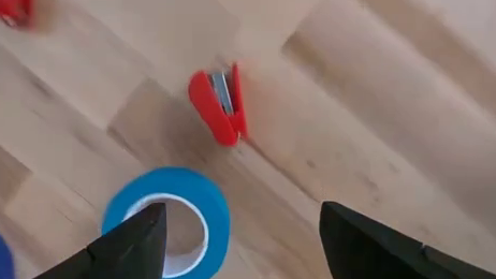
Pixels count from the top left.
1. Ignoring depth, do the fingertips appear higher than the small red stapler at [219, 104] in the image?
Nope.
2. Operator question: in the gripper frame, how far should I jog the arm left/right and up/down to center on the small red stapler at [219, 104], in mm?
Aligning the claw with the small red stapler at [219, 104] in the gripper frame takes 9 millimeters left and 20 millimeters up.
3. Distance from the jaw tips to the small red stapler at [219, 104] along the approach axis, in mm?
Counting only the direction the gripper points, the small red stapler at [219, 104] is ahead of the jaw tips by 66 millimeters.
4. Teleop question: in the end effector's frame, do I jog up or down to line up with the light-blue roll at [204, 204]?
To aim directly at the light-blue roll at [204, 204], the end effector must shift, in its own frame, down.
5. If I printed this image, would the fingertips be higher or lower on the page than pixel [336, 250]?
The fingertips are higher in the image.
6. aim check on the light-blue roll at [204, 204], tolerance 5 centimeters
Yep.
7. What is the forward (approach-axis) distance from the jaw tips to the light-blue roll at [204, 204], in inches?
Ignoring sideways offset, the light-blue roll at [204, 204] is ahead of the fingertips along the gripper's pointing direction by 1.9 inches.
